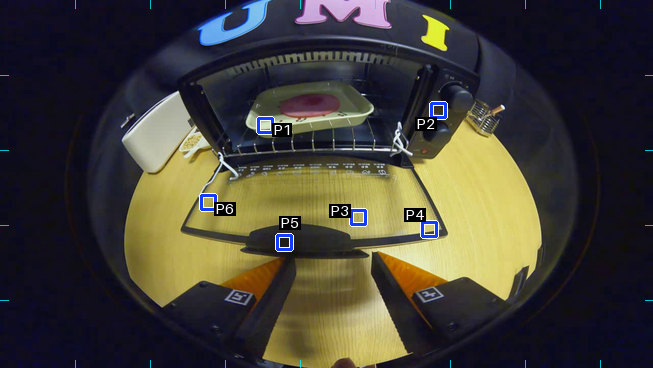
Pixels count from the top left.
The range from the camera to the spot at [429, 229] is 180 mm.
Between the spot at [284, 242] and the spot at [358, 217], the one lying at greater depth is the spot at [358, 217].
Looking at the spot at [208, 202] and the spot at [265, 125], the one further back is the spot at [208, 202].
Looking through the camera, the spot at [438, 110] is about 141 mm away.
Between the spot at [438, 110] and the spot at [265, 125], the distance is 202 mm.
